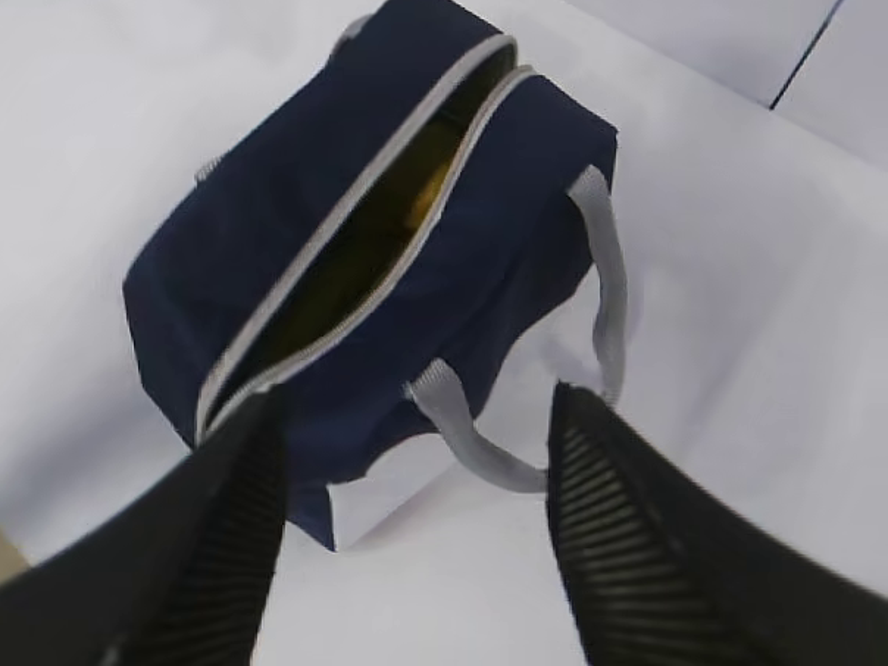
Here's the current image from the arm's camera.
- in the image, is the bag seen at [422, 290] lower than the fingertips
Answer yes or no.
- no
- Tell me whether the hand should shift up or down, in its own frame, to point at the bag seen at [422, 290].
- down
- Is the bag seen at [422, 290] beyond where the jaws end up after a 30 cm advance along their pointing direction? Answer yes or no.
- no
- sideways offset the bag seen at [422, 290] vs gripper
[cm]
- 0.6 cm right
